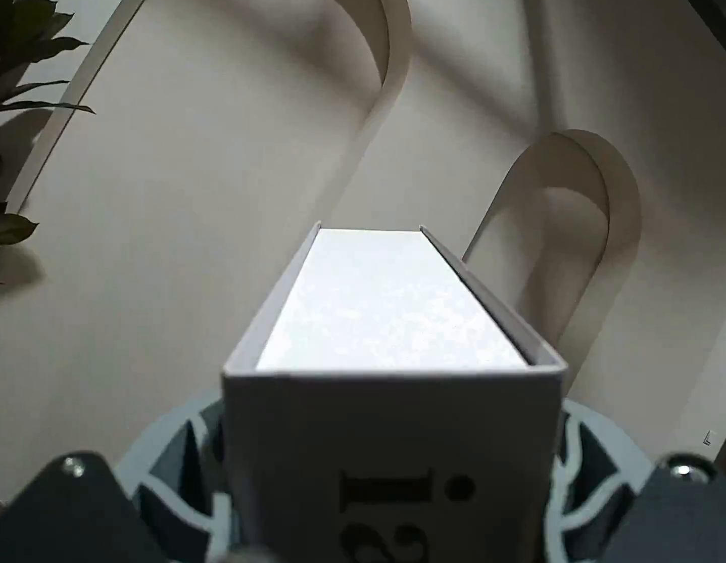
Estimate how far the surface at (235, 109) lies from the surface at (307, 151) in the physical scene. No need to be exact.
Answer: 1 foot
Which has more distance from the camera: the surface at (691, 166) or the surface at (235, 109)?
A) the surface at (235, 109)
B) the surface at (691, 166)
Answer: B
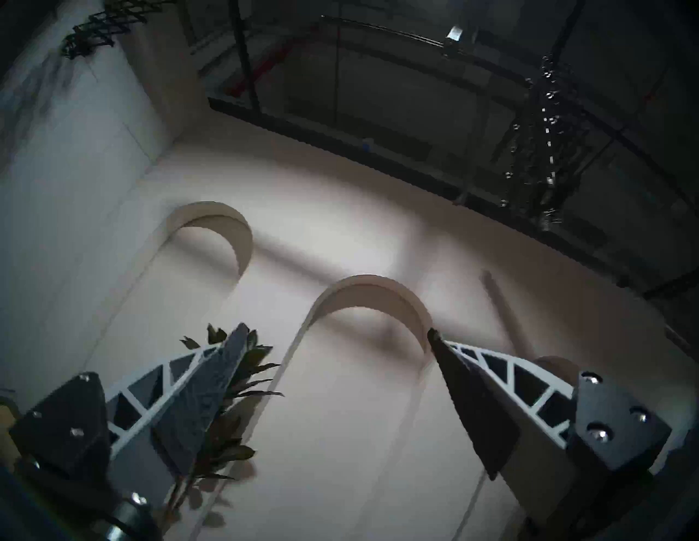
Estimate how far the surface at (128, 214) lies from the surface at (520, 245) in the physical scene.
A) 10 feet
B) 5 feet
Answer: A
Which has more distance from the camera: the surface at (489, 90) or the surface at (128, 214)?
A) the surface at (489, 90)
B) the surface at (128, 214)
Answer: A
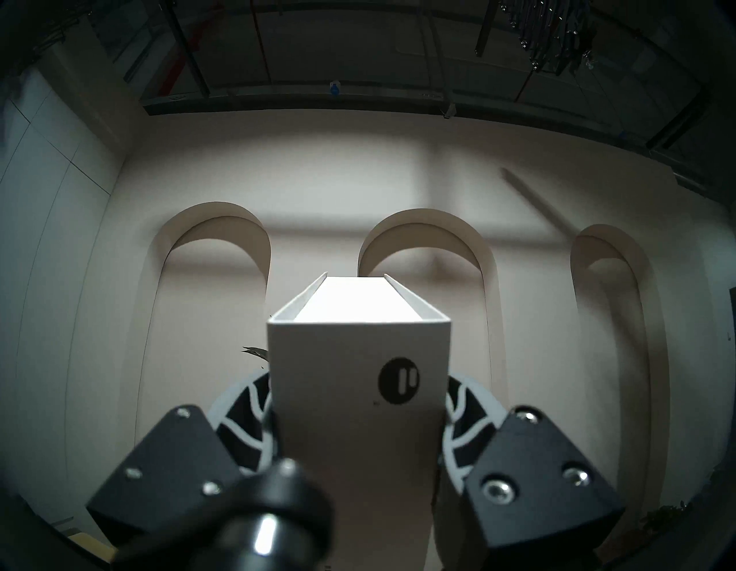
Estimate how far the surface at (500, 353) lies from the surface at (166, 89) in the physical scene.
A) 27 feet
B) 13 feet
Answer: B
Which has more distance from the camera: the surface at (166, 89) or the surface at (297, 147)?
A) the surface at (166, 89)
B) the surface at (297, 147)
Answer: A
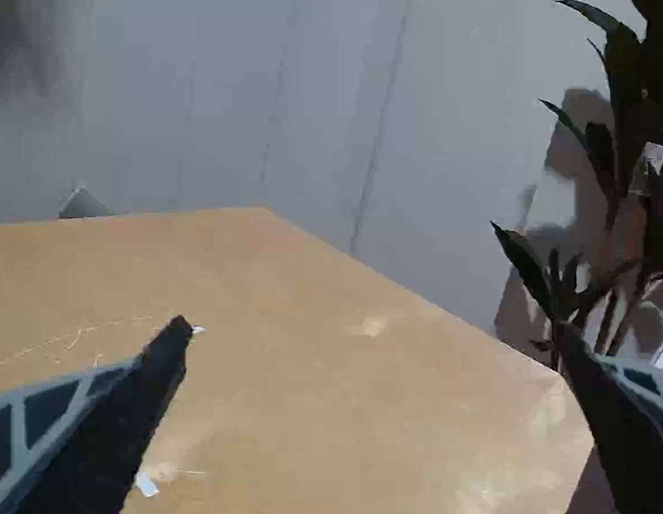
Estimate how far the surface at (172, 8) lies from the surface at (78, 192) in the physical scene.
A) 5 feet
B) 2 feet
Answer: B
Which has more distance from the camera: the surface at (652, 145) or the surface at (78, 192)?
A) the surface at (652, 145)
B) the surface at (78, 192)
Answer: B
